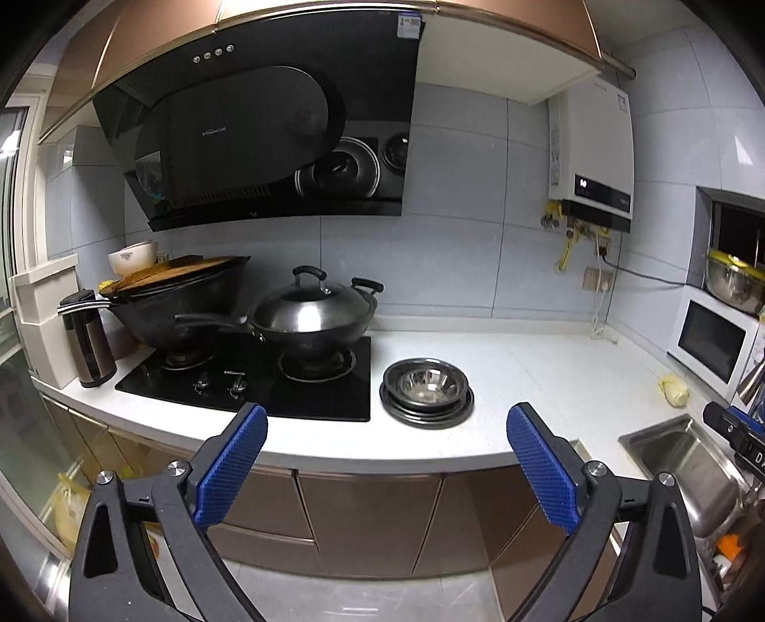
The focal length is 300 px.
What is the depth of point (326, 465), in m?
0.466
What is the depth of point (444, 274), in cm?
91.9
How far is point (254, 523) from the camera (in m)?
0.565
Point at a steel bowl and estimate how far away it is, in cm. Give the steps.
Location: (426, 385)
Edges: (384, 385), (468, 385)
Size in pixels = 468 - 384 = 84 px
Actual size ≈ 17.3 cm
Depth = focal length * actual size / size in pixels = 300 * 17.3 / 84 = 61.8 cm
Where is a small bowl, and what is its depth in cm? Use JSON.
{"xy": [134, 258], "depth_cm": 56.5}
